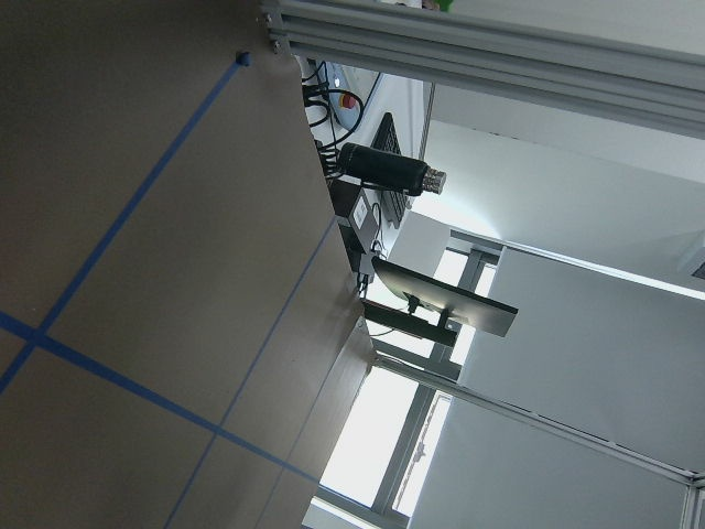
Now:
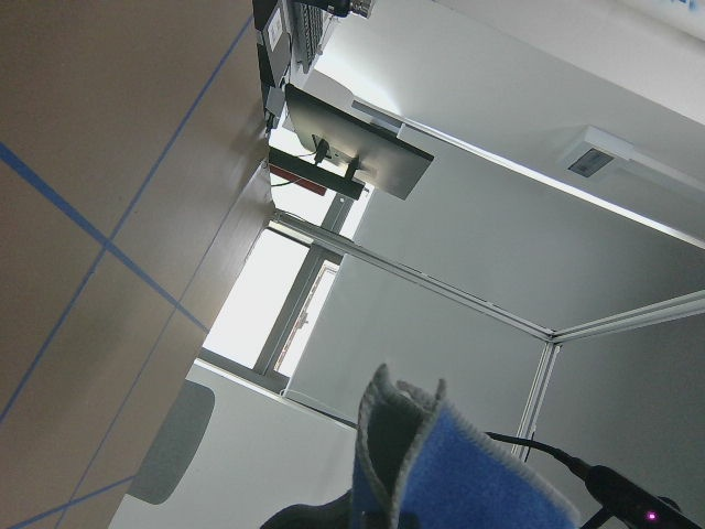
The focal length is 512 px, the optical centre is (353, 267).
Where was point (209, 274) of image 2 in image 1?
[315, 430]
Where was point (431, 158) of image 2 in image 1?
[515, 310]
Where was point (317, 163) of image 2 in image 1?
[412, 313]
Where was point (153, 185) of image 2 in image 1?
[256, 372]
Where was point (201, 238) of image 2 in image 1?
[304, 401]
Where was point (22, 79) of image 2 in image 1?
[149, 332]
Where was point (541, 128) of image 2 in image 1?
[652, 238]
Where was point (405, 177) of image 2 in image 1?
[497, 324]
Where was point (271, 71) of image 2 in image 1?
[360, 243]
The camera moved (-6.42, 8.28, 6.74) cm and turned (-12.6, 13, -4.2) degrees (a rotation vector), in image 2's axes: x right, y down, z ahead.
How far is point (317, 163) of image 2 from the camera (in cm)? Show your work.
Same point in image 1: (412, 313)
Lens distortion: small
Without the rotation = (412, 313) rotated by (12.6, -13, 4.2) degrees = (296, 199)
Shift in y = 199 − 163 = 36 px
Pixels from centre = 199 − 267 = -68 px
Depth = (focal length × move down − pixels from centre × move ahead) / shift = (512 × 8.28 − (-68) × 6.74) / 36 = (4239.36 − (-458.32)) / 36 = 4697.68 / 36 = 130.5 cm
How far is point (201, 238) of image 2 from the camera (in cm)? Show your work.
Same point in image 1: (304, 401)
Lens distortion: small
Without the rotation = (304, 401) rotated by (12.6, -13, 4.2) degrees = (179, 280)
Shift in y = 280 − 238 = 42 px
Pixels from centre = 280 − 267 = 13 px
Depth = (focal length × move down − pixels from centre × move ahead) / shift = (512 × 8.28 − 13 × 6.74) / 42 = (4239.36 − 87.62) / 42 = 4151.74 / 42 = 98.9 cm
